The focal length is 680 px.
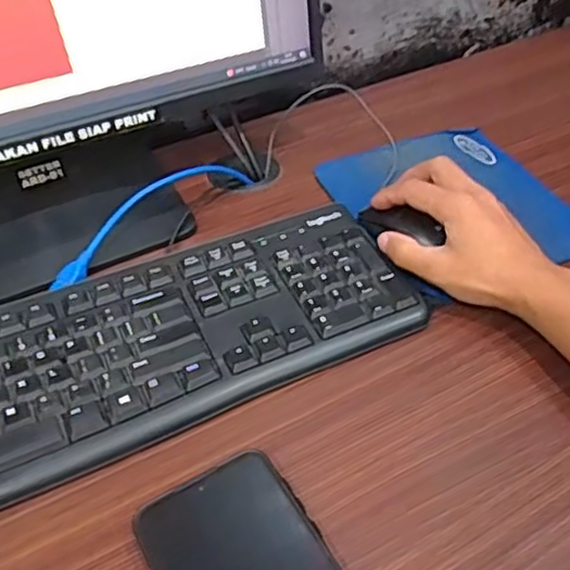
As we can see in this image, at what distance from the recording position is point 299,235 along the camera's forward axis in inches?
21.06

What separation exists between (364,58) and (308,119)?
132mm

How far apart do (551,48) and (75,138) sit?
60.5cm

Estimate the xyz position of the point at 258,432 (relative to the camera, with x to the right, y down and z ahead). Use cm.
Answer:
(-1.3, 9.1, 42.1)

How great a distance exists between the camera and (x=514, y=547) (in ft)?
1.15

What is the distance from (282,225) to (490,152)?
225mm

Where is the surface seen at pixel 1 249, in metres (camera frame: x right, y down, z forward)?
(-0.218, -0.028, 0.573)

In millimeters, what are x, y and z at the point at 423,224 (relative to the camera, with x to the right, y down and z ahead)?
(106, -45, 499)

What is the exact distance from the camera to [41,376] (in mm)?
453

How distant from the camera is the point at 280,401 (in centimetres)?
43.5

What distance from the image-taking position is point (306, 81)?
0.77m

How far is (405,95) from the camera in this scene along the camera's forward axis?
80.7 cm

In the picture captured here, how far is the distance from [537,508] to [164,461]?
21.7 cm

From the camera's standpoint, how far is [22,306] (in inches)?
19.68

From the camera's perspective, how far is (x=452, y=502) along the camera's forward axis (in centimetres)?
37.6

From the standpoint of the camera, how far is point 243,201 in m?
0.61
